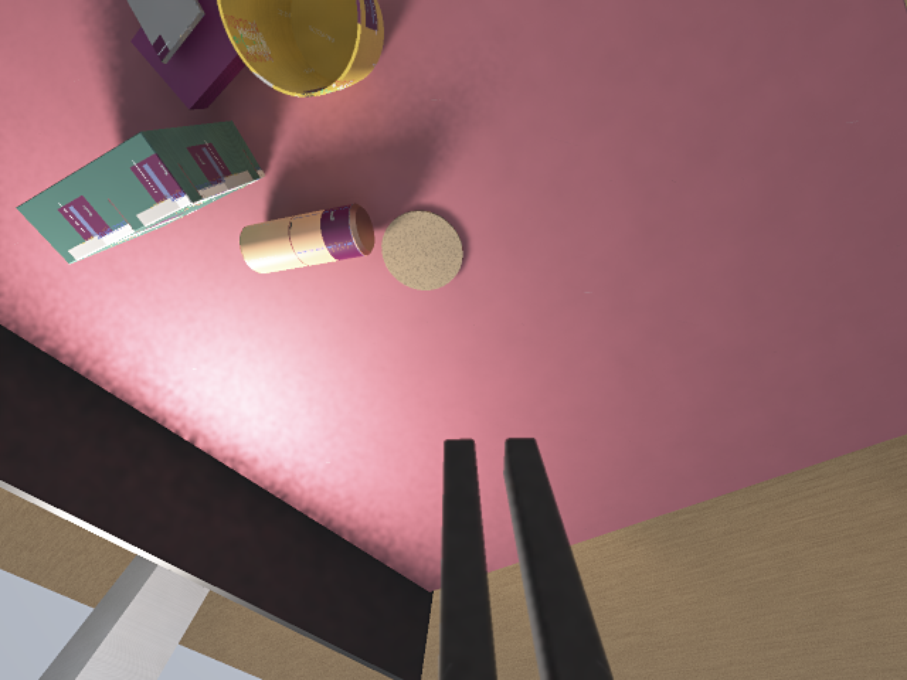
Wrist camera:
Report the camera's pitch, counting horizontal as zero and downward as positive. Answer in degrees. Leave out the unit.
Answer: 56
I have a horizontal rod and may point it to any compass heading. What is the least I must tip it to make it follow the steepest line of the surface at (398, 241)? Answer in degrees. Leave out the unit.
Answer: 0
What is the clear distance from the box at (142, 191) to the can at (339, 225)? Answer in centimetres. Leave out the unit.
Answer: 3
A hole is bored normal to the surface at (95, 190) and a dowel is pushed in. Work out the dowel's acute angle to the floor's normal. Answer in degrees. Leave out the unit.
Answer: 0
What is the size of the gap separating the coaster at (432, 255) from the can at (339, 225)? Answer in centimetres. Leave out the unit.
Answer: 1
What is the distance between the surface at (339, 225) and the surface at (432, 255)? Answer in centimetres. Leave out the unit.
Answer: 11
